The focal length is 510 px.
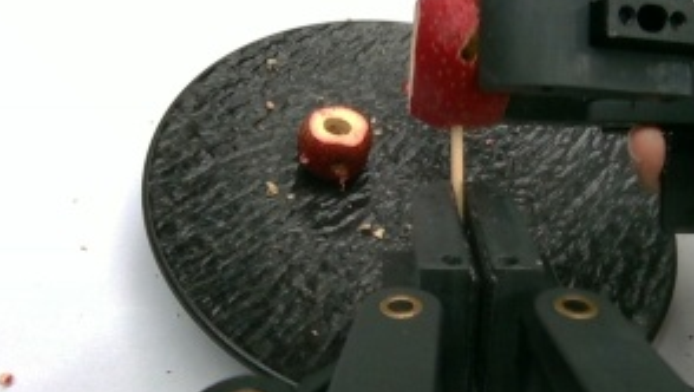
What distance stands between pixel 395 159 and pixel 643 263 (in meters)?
0.11

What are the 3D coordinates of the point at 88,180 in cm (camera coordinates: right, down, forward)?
(-10.1, -0.6, 21.4)

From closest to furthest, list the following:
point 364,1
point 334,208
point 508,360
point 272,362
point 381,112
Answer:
1. point 508,360
2. point 272,362
3. point 334,208
4. point 381,112
5. point 364,1

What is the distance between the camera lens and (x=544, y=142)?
234mm

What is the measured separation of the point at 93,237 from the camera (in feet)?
0.65

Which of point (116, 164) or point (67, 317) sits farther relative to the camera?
point (116, 164)

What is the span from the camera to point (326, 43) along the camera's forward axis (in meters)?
0.26

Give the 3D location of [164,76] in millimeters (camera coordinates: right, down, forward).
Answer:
(-88, -58, 261)

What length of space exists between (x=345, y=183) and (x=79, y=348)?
4.19 inches

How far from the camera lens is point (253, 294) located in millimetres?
166

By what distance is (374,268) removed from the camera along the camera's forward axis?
18.5 cm

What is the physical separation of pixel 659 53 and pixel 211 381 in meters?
0.15

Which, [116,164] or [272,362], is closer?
[272,362]

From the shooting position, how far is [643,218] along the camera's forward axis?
0.20m

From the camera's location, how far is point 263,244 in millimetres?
183

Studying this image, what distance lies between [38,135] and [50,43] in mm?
67

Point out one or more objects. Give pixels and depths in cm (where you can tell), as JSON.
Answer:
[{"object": "thin wooden skewer", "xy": [454, 154]}, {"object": "board", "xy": [213, 232], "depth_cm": 18.0}]

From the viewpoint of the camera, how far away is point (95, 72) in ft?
0.85
